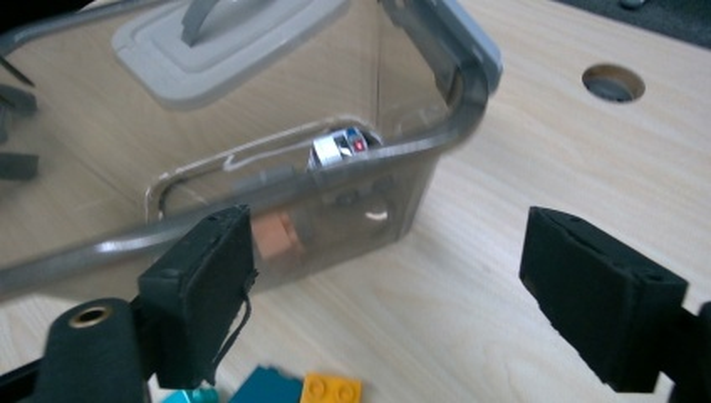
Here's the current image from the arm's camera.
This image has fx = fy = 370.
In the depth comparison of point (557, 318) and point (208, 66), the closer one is point (557, 318).
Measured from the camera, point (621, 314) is 2.6 in away.
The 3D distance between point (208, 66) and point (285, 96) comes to 2.4 in.
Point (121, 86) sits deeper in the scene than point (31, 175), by 1.7 in.
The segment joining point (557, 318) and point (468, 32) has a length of 6.0 in.
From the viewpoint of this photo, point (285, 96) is 11.4 in away.
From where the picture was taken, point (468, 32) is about 7.3 in away.
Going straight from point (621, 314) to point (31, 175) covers 10.5 in.
